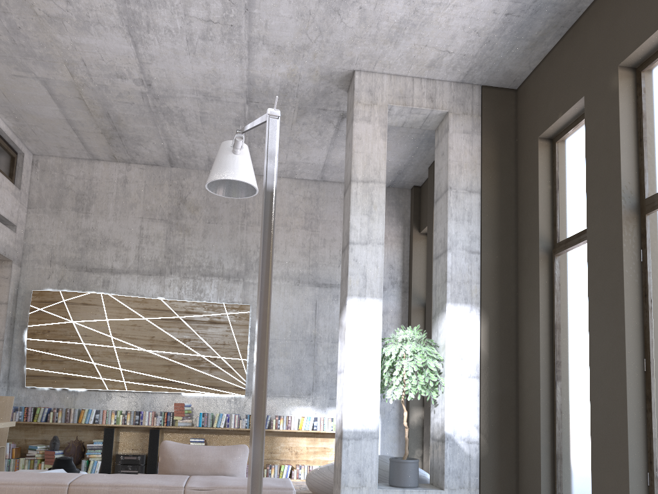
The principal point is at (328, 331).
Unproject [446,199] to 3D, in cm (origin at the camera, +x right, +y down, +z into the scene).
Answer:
(138, -155, 658)

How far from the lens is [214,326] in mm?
9349

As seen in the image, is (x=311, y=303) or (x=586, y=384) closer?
(x=586, y=384)

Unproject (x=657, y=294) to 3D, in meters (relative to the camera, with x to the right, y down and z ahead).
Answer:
(2.65, -0.30, 4.56)

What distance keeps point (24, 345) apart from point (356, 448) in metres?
5.95

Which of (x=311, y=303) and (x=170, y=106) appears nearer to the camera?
(x=170, y=106)

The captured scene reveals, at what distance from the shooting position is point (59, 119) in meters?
8.05

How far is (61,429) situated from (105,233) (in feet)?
10.6

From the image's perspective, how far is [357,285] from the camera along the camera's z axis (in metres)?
6.28

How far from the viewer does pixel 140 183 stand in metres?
9.47

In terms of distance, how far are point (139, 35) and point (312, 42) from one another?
187cm

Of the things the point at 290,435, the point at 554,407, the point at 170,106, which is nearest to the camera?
the point at 554,407

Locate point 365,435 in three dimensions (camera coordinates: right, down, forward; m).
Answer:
(0.39, 1.12, 6.10)

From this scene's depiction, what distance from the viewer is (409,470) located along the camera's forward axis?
6.23 meters

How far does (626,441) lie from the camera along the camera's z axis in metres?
4.52

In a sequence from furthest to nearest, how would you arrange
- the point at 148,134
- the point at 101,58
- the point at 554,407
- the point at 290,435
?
the point at 290,435, the point at 148,134, the point at 101,58, the point at 554,407

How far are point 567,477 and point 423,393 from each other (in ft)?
5.44

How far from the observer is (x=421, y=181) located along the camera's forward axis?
9.80 meters

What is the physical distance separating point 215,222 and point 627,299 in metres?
6.79

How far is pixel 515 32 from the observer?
19.1ft

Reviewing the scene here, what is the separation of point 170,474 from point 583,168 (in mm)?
4886

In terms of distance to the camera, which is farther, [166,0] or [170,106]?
[170,106]

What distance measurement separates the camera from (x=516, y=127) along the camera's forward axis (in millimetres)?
6779
